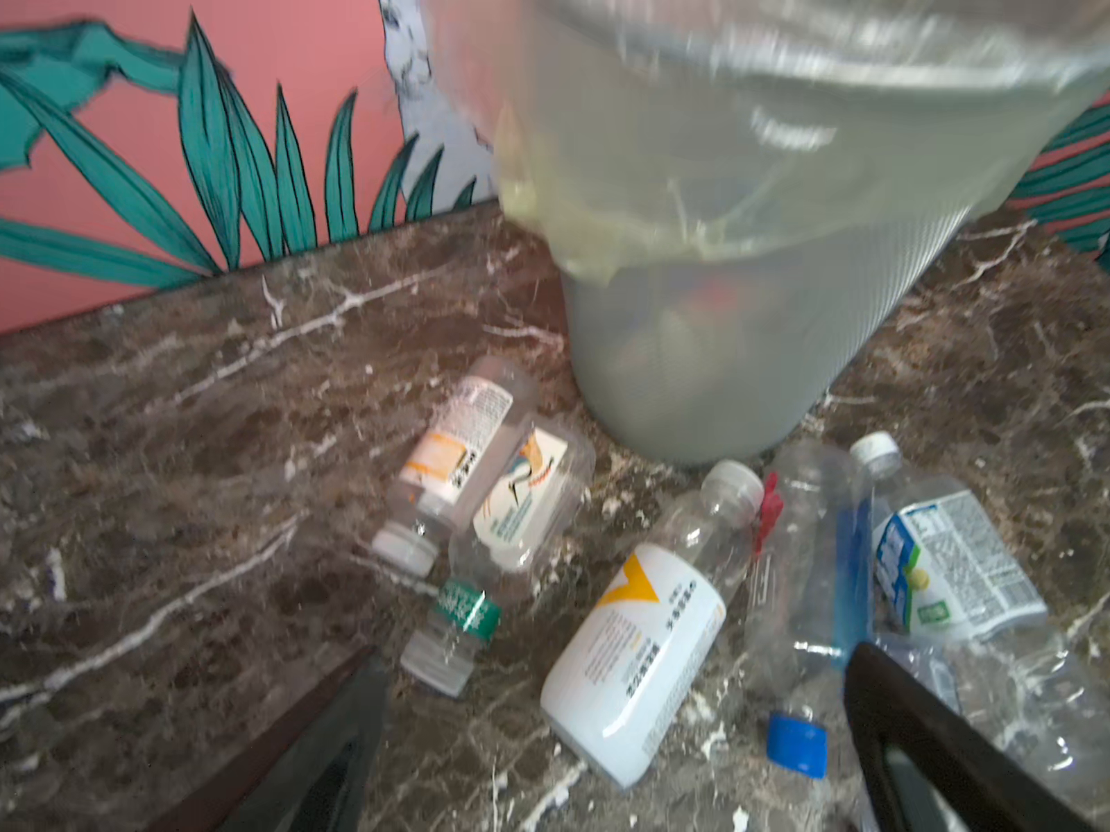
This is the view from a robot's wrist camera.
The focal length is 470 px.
**If a robot planned a grasp for the blue cap near (799, 740) assuming it was the size of the white-labelled bottle near (633, 656), would it overestimate or underestimate the object's width?**
overestimate

**If held right in front of the wrist camera, which would block less of the view, the blue cap near (799, 740) or the white-labelled bottle near (633, 656)?**
the blue cap

**To protect a centred gripper from the blue cap near (799, 740), on which side should a bumper pad go, right or left?**
right

